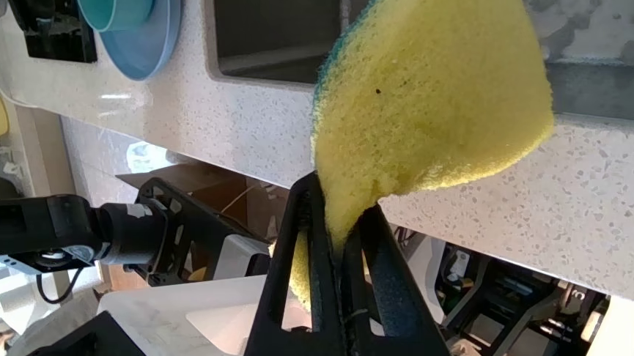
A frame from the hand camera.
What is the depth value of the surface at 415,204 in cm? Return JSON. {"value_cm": 38.8}
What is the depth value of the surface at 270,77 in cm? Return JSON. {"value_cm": 52.3}
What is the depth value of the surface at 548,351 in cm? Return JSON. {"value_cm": 108.5}
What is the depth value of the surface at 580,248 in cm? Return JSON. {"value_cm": 31.1}
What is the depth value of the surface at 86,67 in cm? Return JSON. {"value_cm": 77.2}
